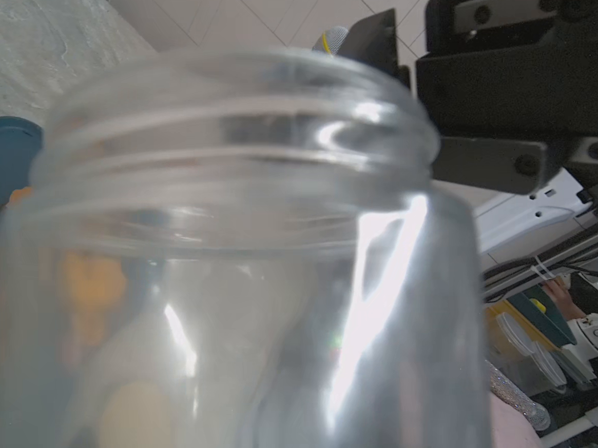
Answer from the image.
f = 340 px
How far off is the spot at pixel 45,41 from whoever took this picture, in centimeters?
About 48.6 cm
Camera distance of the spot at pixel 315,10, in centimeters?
About 65.8 cm
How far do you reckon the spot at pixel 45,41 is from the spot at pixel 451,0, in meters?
About 0.594 m
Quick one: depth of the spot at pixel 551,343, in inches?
About 31.7 in
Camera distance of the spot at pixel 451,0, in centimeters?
About 14.6 cm
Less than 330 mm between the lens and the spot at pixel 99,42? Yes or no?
No
